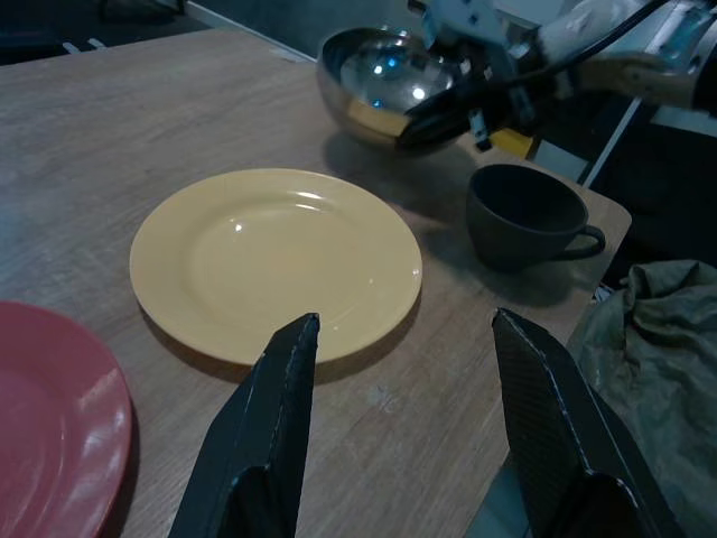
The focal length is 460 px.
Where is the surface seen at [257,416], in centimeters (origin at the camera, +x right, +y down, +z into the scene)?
(-1.7, 2.3, 7.2)

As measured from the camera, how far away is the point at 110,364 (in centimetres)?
24.8

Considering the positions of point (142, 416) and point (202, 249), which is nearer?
point (142, 416)

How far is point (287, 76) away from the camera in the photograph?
620mm

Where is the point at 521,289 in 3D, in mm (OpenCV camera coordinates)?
(132, 17, 381)

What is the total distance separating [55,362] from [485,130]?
32.5cm

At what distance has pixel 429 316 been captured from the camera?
1.106 ft

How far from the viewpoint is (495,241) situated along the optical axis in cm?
36.4

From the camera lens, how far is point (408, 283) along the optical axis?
345mm

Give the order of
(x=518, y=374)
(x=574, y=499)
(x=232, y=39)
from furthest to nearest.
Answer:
(x=232, y=39) → (x=518, y=374) → (x=574, y=499)

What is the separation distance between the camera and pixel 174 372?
26.6cm

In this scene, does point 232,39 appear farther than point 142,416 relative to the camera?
Yes

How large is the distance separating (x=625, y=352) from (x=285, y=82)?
0.725 m

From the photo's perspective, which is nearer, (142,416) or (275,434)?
(275,434)

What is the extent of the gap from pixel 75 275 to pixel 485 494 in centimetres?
29.6

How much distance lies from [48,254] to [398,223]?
265mm

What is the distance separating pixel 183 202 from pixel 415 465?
26.2cm

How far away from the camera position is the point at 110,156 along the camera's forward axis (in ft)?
1.365

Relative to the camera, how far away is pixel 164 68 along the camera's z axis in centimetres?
57.4

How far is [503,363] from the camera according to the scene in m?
0.103

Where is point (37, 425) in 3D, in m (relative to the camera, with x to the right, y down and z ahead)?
(-0.161, 0.077, 0.223)

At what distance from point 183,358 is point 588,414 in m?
0.251

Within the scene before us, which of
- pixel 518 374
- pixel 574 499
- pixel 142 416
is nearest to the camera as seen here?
pixel 574 499
